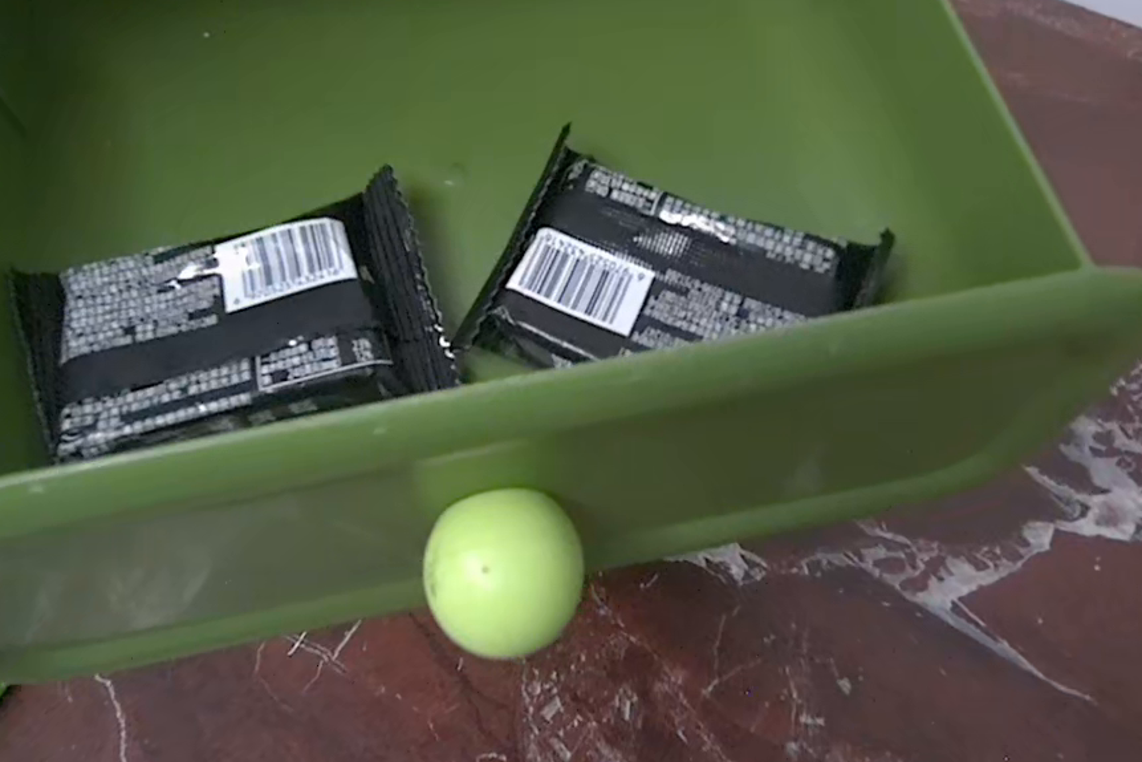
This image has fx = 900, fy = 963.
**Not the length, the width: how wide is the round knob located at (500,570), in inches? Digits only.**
0.9

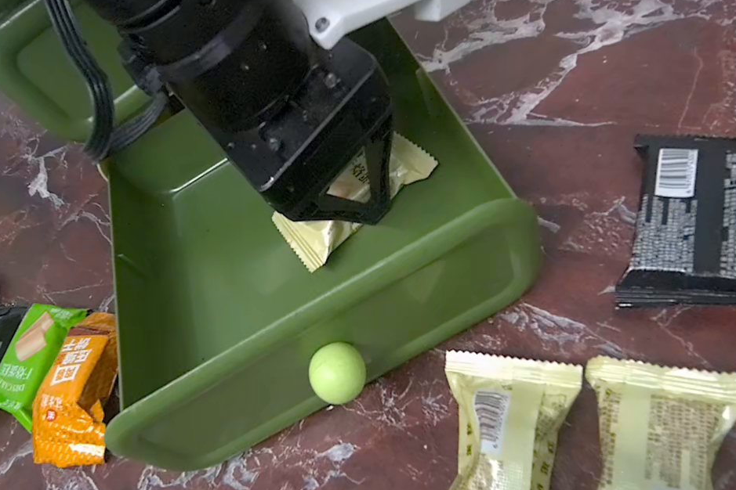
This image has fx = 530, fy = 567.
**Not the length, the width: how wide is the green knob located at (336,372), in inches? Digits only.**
0.9

